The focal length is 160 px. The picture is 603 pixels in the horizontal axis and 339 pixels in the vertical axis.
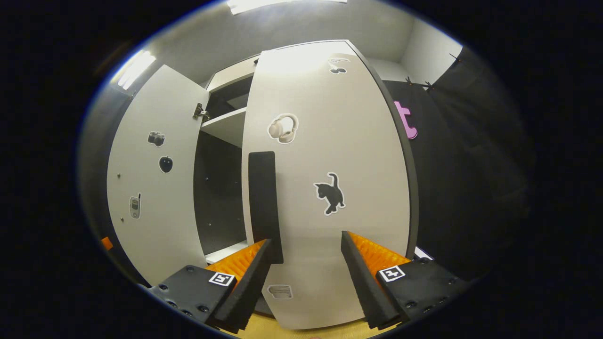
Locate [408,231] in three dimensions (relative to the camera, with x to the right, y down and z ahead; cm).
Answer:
(17.8, 11.2, 19.0)

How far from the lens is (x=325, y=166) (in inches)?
8.71

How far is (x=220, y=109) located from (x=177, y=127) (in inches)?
8.93

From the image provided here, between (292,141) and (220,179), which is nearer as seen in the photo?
(292,141)

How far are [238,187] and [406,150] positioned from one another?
597mm

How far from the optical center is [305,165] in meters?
0.224

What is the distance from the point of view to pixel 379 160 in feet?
0.711

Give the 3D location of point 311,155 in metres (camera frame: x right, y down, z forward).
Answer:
(0.014, -0.030, 0.226)

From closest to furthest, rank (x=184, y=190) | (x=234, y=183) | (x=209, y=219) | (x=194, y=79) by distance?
(x=184, y=190), (x=209, y=219), (x=234, y=183), (x=194, y=79)

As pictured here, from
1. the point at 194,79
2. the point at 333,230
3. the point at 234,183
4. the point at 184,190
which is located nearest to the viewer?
the point at 333,230

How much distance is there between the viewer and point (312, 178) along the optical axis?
0.720ft

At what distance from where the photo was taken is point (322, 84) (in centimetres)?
25.0

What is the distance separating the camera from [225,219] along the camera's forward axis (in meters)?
0.485

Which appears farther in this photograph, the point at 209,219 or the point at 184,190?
the point at 209,219

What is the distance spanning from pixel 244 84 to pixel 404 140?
1.699ft

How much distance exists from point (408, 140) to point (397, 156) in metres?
0.048

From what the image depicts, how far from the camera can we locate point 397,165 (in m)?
0.213

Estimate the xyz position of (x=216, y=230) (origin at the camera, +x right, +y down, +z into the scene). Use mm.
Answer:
(-295, 223, 425)

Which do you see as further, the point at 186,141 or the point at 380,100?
the point at 186,141

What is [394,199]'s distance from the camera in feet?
0.668

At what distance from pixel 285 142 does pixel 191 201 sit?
0.349 m

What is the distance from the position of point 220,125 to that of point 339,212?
45.2cm

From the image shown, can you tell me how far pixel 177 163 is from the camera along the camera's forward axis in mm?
308
